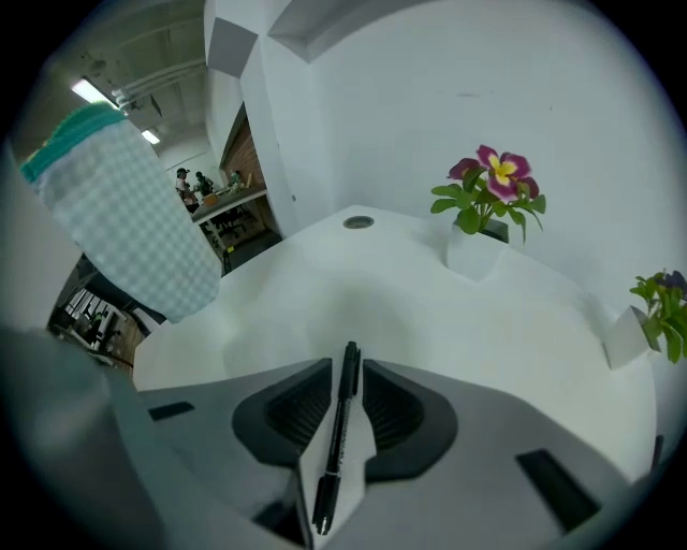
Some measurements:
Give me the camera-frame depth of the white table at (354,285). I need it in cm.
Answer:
About 20.7 cm
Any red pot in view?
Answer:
Nope
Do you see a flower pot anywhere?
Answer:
Yep
